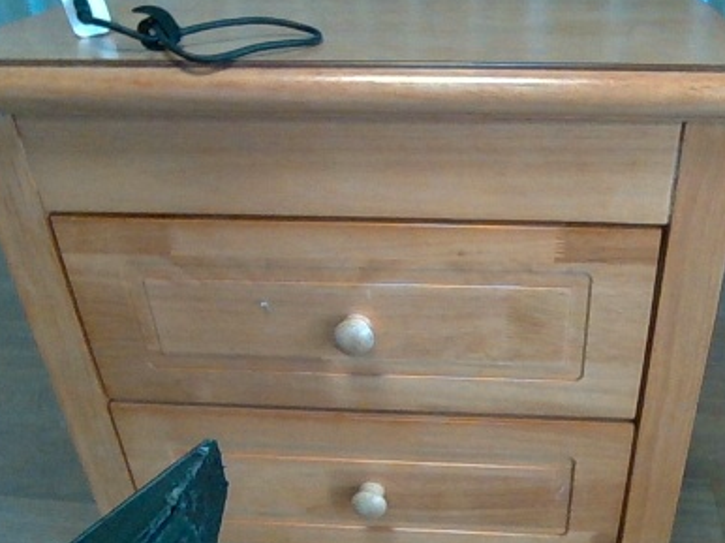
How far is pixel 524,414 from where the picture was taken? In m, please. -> Roughly 0.491 m.
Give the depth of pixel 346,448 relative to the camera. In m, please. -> Around 0.534 m.
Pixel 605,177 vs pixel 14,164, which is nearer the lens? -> Pixel 605,177 is in front.
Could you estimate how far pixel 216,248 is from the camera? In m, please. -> It's roughly 0.468 m from the lens.
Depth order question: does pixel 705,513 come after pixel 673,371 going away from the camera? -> yes
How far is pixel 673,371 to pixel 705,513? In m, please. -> Just about 0.348 m.
